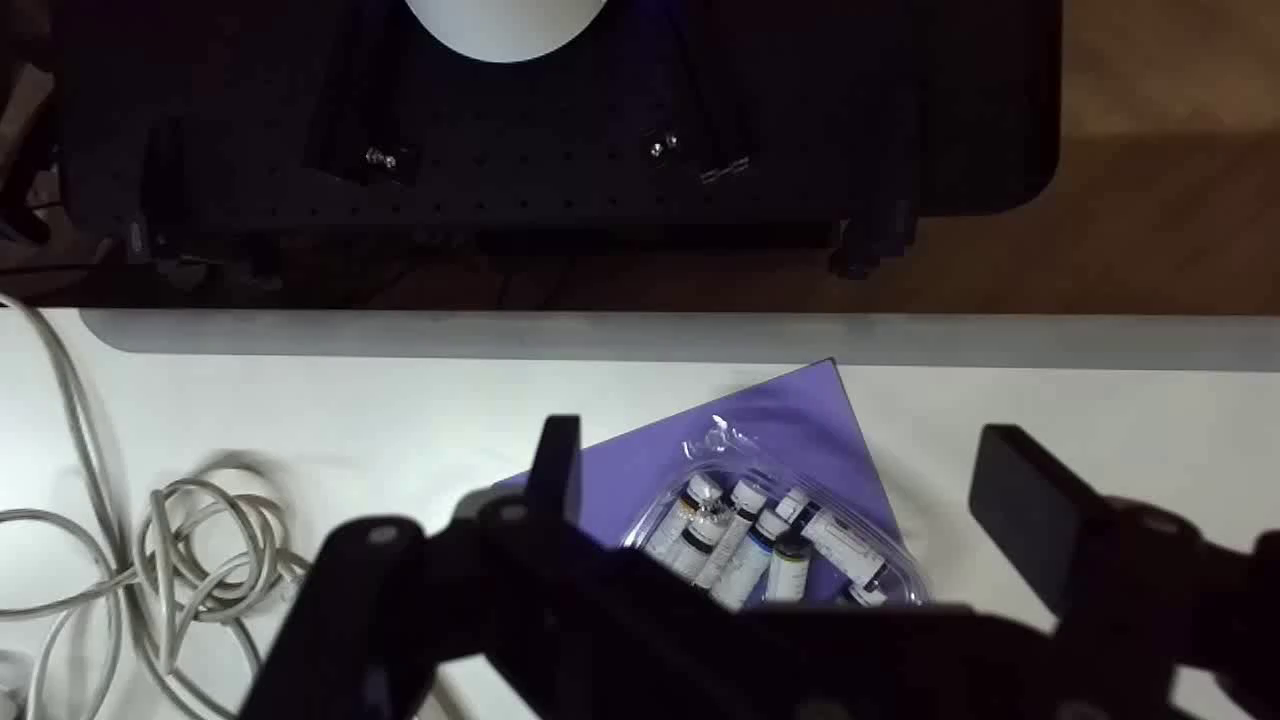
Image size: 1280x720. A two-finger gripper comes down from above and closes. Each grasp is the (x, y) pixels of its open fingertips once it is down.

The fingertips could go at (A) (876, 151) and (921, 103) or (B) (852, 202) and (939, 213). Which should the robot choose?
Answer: B

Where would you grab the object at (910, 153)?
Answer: [[850, 162], [947, 164]]

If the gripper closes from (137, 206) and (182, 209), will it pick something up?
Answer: Yes

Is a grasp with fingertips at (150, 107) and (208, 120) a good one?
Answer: No

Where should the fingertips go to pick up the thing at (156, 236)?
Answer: [[133, 203], [190, 216]]

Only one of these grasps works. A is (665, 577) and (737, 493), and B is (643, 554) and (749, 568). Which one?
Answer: A

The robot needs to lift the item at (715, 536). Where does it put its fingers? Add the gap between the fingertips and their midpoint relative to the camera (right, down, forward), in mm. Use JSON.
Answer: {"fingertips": [[695, 583], [706, 499]], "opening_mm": 56, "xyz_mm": [36, 116, 478]}

